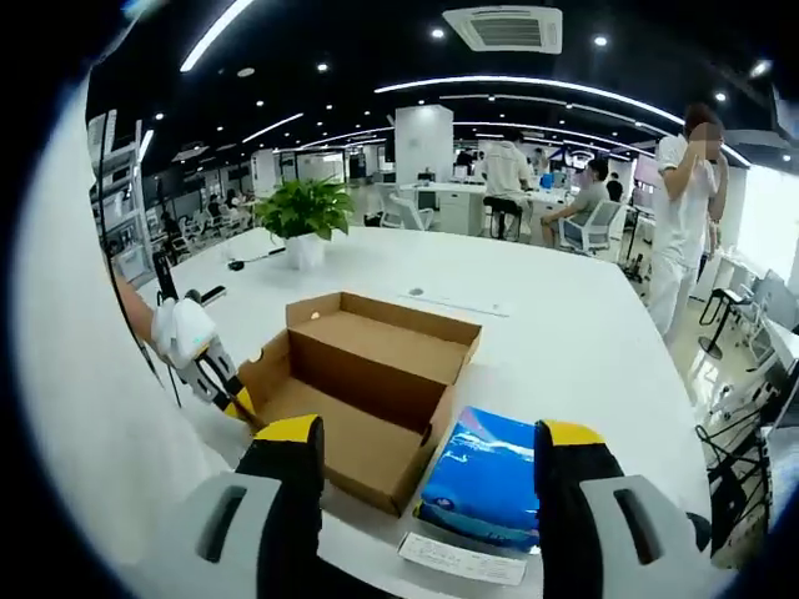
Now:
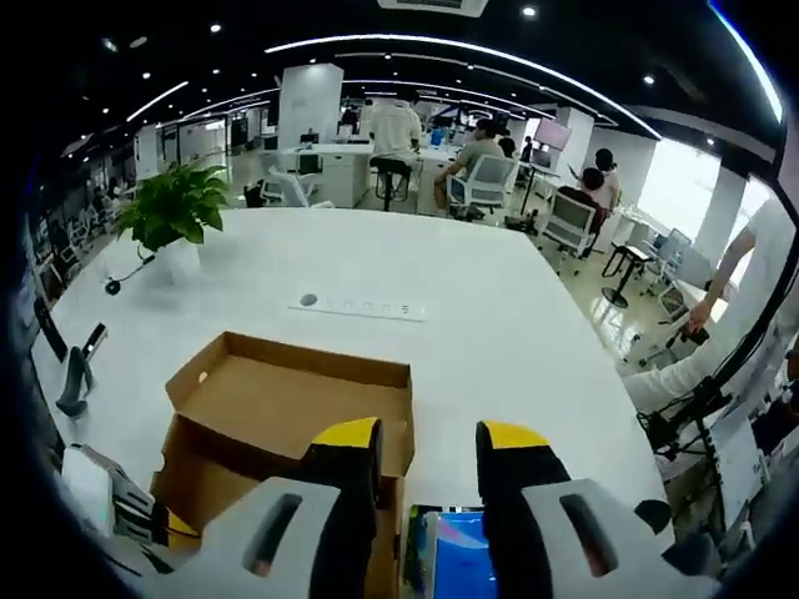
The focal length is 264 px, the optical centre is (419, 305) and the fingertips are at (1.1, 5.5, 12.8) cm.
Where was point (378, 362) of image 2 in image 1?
[455, 321]
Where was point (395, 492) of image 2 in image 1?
[443, 394]
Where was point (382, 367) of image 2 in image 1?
[458, 326]
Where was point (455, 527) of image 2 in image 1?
[476, 417]
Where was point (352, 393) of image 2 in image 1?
[429, 343]
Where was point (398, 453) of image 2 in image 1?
[452, 375]
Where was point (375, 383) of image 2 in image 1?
[450, 340]
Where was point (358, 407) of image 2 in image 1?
[432, 350]
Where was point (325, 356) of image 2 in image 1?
[414, 313]
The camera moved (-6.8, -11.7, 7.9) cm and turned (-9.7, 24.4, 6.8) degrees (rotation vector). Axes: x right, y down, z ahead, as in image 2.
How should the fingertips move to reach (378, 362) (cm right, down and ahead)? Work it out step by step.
Match in image 1: (455, 321)
Lens distortion: small
Corrected for the turn = (455, 321) rotated by (9.7, -24.4, -6.8) degrees = (339, 278)
Parallax in y = 278 - 362 = -84 px
Pixels from centre = 278 - 305 = -27 px
Depth = (focal length * move down - pixels from centre * move ahead) / parallax = (264 * (-11.7) - (-27) * 7.9) / (-84) = (-3088.8 - (-213.3)) / (-84) = -2875.5 / (-84) = 34.2 cm
Right of the camera ≈ -5.5 cm
Down from the camera ≈ 7.7 cm
Offset = (right, down, depth) - fingertips = (-5.5, 7.7, 34.2) - (1.1, 5.5, 12.8) = (-6.6, 2.2, 21.4) cm
Between the fingers? no
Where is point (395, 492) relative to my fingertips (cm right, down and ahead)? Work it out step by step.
Match in image 1: (443, 394)
Lens distortion: too large to triangulate
Depth ≈ 21.5 cm
Right of the camera ≈ -2.5 cm
Down from the camera ≈ 18.8 cm
Offset = (right, down, depth) - fingertips = (-2.5, 18.8, 21.5) - (1.1, 5.5, 12.8) = (-3.6, 13.3, 8.7) cm
Between the fingers? no
